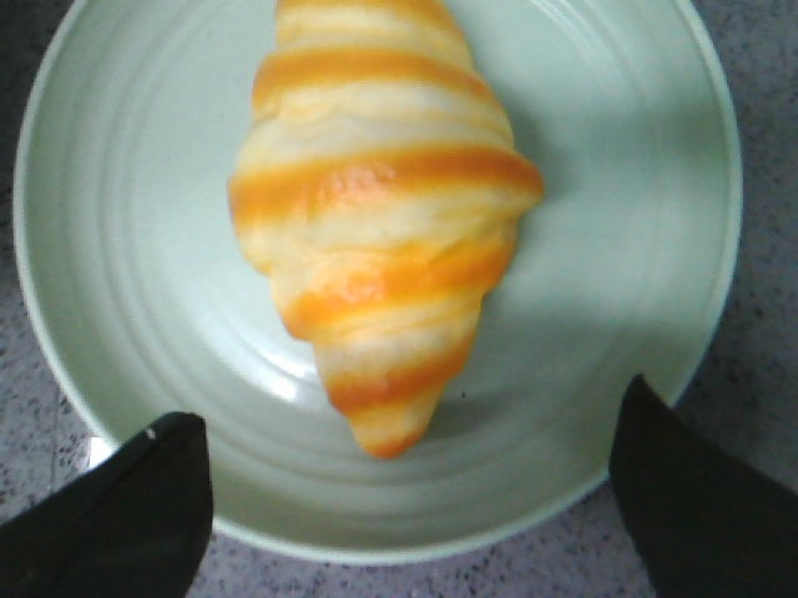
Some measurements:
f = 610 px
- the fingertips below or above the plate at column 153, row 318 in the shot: below
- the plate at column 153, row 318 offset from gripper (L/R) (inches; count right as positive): -3
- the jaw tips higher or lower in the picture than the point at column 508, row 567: higher
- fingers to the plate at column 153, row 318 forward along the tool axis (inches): 3
